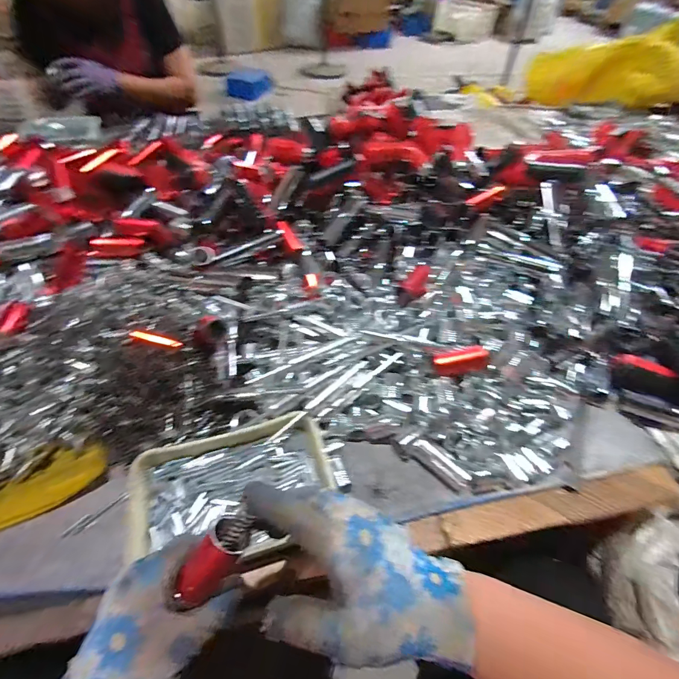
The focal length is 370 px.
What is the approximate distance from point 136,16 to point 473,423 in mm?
1322

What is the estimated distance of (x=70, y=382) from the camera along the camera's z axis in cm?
45.5

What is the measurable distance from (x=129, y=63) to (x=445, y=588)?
4.714 feet

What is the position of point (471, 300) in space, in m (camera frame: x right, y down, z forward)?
(0.194, -0.058, 0.540)

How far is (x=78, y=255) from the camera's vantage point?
53.3 cm

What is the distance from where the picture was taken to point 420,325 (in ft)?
1.66

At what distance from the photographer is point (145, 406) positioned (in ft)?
1.48

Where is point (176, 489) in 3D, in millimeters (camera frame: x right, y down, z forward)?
(-181, 167, 408)

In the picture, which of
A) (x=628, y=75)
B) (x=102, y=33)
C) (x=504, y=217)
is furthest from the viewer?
(x=628, y=75)

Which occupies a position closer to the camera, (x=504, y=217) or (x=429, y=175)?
(x=504, y=217)

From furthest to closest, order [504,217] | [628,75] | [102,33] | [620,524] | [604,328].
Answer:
1. [628,75]
2. [102,33]
3. [504,217]
4. [604,328]
5. [620,524]

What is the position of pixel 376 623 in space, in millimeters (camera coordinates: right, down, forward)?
(22, 165, 214)

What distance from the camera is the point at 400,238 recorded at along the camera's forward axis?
0.67 meters

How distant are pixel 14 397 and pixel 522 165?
830 mm

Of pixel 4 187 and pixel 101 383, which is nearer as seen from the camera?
pixel 101 383

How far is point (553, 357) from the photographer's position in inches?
21.35

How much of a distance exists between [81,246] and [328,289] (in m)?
0.37

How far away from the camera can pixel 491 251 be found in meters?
0.61

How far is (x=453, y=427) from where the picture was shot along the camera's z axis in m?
0.44

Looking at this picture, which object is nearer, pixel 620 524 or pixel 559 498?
pixel 559 498

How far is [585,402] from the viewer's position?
50.5 cm

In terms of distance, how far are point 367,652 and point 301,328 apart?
0.35 m

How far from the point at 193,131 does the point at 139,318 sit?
2.441ft
